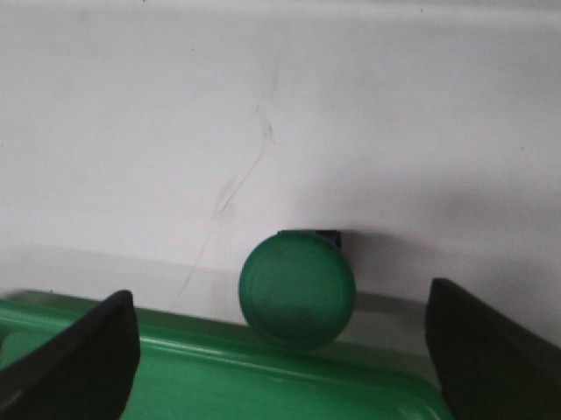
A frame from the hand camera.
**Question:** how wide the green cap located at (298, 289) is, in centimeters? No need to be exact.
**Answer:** 4 centimeters.

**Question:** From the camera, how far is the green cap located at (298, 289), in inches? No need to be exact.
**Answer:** 6 inches.

